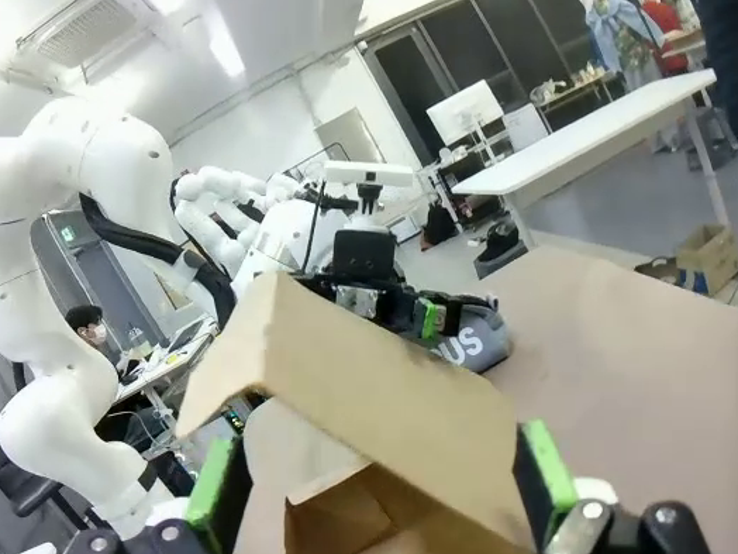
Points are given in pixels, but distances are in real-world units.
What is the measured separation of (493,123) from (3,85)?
13.187 feet

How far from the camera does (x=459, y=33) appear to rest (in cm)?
563.9

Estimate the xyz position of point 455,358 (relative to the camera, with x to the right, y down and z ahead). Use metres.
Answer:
(0.100, 0.094, 0.577)

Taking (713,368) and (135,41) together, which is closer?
(713,368)

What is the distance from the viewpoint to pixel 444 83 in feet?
18.90

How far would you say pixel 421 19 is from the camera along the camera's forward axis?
219.72 inches

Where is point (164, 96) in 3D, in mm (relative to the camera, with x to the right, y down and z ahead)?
(-1851, -1654, 4174)

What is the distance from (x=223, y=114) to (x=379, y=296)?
5879mm

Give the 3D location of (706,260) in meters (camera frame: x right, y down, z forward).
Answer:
(1.417, -0.082, 1.810)

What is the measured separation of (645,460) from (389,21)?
608.4cm

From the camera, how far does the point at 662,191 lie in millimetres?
3230

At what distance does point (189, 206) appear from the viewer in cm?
205.2

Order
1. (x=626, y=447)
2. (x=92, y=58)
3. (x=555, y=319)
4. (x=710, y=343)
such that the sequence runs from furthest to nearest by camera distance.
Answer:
(x=92, y=58), (x=555, y=319), (x=710, y=343), (x=626, y=447)

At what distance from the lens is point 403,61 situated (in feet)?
18.68

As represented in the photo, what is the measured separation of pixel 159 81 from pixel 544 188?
3.44 meters

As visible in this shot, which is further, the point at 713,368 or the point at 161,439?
the point at 161,439

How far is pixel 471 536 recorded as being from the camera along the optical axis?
343 mm

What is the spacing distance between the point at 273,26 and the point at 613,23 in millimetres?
2857

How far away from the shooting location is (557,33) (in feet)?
18.55

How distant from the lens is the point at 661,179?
11.431ft

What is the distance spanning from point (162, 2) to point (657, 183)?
12.008 feet

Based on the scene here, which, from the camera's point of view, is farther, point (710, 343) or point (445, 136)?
point (445, 136)

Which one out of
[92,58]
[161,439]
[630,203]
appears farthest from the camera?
[630,203]
